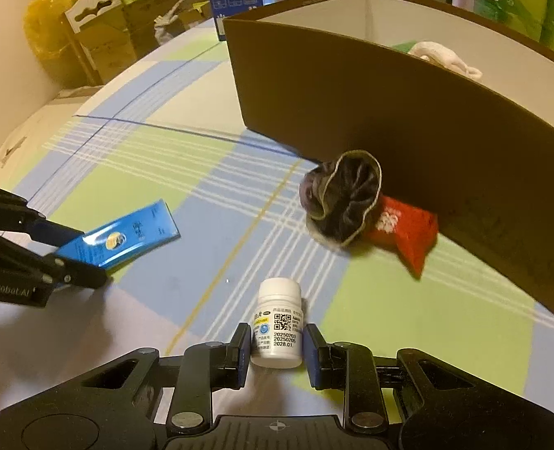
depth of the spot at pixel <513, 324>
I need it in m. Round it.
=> About 0.15 m from the camera.
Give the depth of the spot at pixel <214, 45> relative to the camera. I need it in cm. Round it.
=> 47 cm, roughly.
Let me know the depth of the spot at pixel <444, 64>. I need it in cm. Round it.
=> Somewhere near 22 cm.
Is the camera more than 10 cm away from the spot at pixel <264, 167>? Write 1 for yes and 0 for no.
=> 1
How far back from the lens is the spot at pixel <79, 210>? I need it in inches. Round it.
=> Roughly 10 in.
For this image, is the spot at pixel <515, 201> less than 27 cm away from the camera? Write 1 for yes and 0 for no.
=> 1
